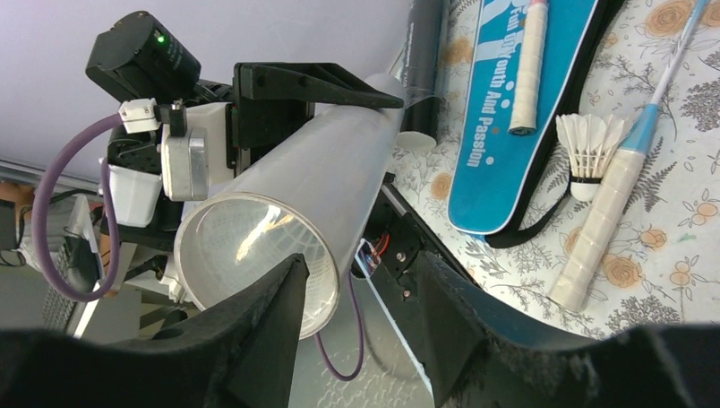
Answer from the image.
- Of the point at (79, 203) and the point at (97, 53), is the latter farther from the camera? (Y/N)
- N
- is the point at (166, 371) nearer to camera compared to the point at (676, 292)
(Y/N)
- Y
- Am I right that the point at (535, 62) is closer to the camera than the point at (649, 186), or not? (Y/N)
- N
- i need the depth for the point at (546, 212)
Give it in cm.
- 42.4 cm, roughly.
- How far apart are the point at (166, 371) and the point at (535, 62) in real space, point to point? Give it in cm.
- The distance is about 50.4 cm.
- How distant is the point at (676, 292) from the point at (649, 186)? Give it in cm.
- My estimate is 9.8 cm.
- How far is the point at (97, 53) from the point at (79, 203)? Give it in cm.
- It's about 53.1 cm.
